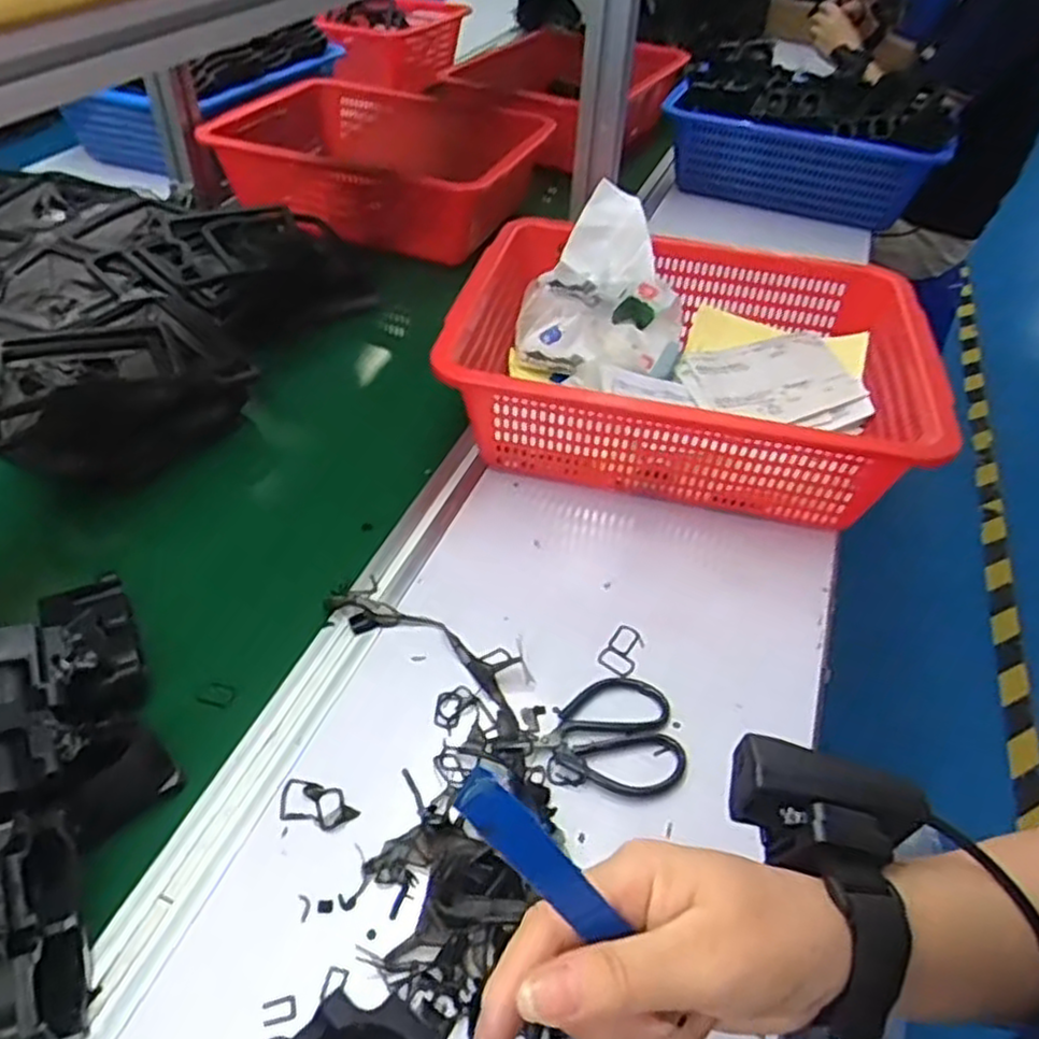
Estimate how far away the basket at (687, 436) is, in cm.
70.7
